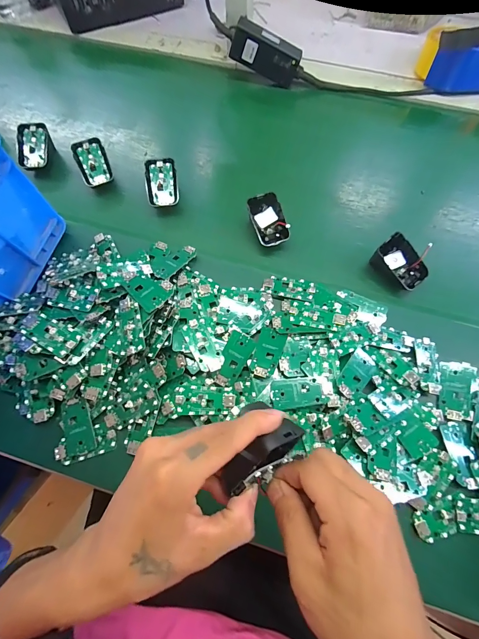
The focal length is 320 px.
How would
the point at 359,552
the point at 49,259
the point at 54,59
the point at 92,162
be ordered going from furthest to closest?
the point at 54,59 → the point at 92,162 → the point at 49,259 → the point at 359,552

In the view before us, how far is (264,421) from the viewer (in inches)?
8.18

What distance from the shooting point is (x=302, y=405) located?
0.334 m

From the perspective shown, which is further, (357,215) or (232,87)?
(232,87)

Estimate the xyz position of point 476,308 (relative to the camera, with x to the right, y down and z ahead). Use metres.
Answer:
(0.317, -0.015, 0.423)

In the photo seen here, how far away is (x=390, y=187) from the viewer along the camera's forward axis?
0.478 metres

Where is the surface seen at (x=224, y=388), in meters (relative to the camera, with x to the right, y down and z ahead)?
(-0.017, 0.077, 0.352)

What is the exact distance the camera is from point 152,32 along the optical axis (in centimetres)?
62.0

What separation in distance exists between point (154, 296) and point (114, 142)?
12.63 inches

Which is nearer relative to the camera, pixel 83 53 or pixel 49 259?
pixel 49 259

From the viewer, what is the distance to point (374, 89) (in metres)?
0.568

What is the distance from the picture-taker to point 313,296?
1.289 ft

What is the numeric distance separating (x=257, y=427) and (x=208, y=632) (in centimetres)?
30.0

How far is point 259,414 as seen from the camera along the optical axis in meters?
0.211

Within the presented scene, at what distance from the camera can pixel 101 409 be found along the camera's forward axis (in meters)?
0.354

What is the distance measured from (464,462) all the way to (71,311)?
451 millimetres

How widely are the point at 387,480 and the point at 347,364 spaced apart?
11.8 centimetres

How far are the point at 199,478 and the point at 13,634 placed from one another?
0.162 meters

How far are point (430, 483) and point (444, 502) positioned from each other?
27 mm

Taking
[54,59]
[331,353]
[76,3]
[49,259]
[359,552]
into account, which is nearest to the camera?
[359,552]

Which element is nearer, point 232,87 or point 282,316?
point 282,316

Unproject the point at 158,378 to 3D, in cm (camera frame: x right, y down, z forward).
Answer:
(-9.0, 6.5, 34.9)

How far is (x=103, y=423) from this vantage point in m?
0.354
